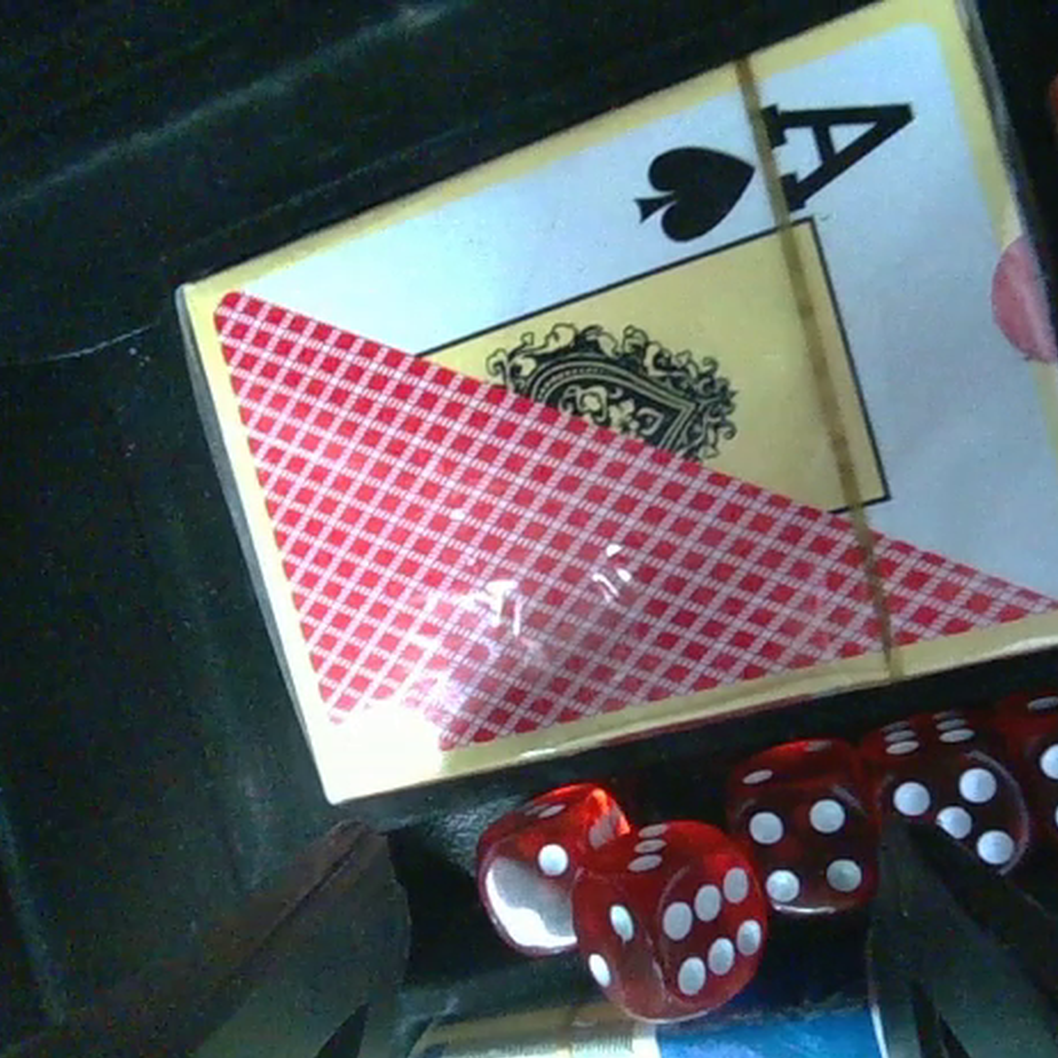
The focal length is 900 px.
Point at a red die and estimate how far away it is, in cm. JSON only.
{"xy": [667, 898], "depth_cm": 9.4}
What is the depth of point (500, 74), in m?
0.090
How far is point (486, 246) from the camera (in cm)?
9.5
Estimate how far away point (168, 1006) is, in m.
0.060
